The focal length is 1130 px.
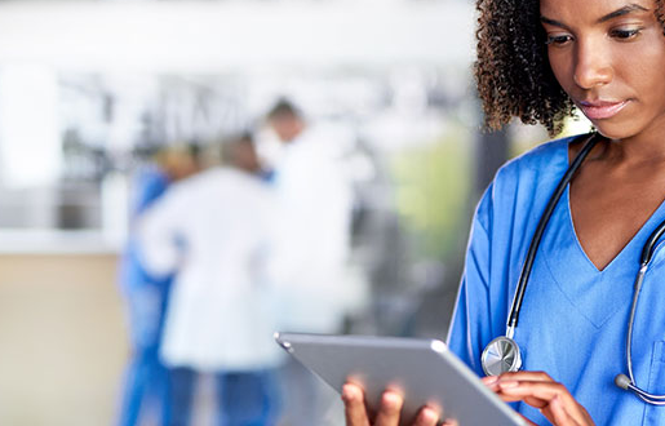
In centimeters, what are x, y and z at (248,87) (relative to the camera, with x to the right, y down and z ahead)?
(-39, -59, 540)

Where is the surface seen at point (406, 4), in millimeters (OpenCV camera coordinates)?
(327, -919, 4988)

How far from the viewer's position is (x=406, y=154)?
5.34m

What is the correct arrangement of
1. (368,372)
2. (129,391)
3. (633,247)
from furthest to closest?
(129,391)
(633,247)
(368,372)

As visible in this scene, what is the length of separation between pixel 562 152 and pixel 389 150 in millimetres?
4225

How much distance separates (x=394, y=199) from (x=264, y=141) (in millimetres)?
674

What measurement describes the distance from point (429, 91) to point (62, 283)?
6.27 feet

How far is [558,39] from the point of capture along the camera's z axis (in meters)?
0.99

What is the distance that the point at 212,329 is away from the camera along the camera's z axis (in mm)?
4877

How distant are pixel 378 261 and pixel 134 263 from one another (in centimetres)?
113

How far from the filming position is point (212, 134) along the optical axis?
5460 millimetres

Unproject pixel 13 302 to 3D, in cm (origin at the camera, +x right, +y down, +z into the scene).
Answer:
(-142, 40, 515)

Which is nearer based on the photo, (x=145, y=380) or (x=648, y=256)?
(x=648, y=256)

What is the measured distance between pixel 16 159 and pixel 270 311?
158 cm

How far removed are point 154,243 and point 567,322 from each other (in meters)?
3.99

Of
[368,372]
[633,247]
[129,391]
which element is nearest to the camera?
[368,372]

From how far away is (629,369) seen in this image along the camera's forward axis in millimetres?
949

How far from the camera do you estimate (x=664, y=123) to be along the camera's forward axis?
1032 millimetres

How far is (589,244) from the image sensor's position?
3.39 ft

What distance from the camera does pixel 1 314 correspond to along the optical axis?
5123 mm

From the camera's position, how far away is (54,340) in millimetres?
5180

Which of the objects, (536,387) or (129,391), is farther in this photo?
(129,391)

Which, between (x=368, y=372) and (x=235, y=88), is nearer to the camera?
(x=368, y=372)
